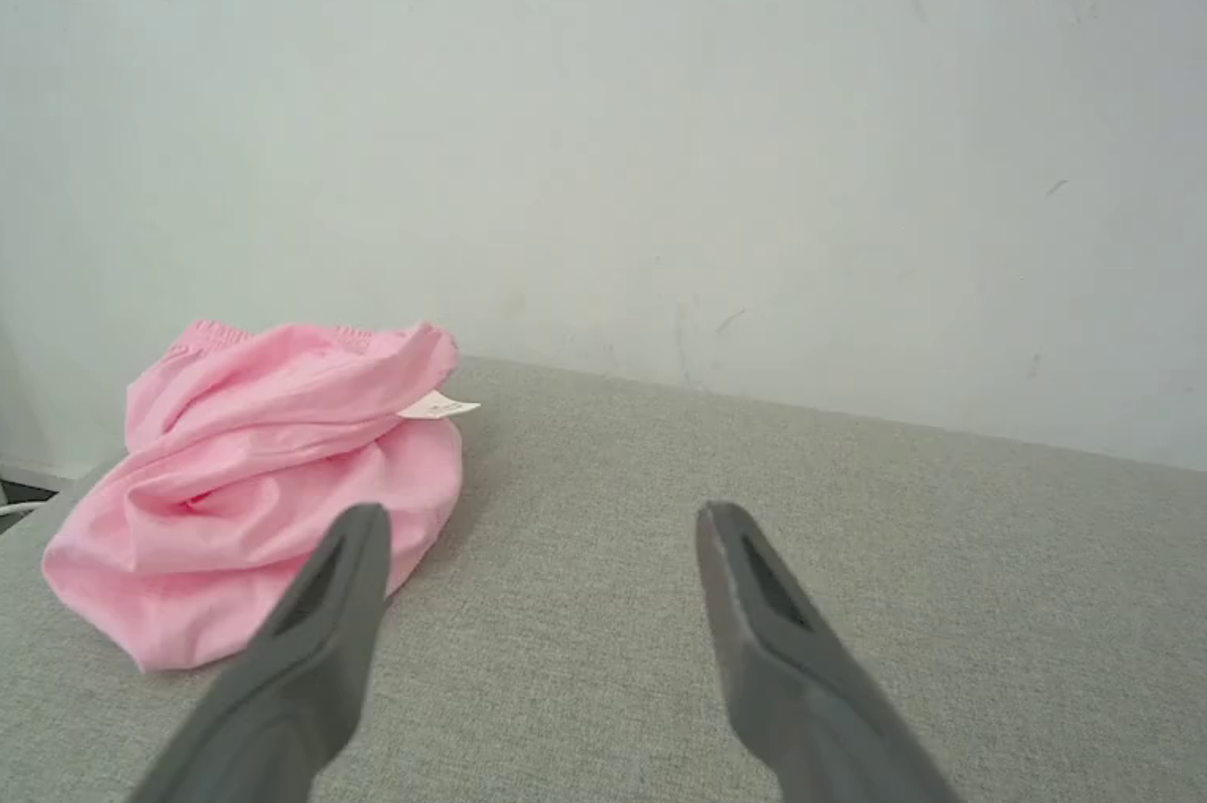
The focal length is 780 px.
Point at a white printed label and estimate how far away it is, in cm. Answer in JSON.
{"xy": [438, 407], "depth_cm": 33.9}
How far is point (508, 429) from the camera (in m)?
0.43
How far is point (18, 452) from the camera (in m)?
0.96
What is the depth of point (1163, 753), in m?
0.25
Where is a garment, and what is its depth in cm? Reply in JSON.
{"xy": [269, 435], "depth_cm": 30.5}
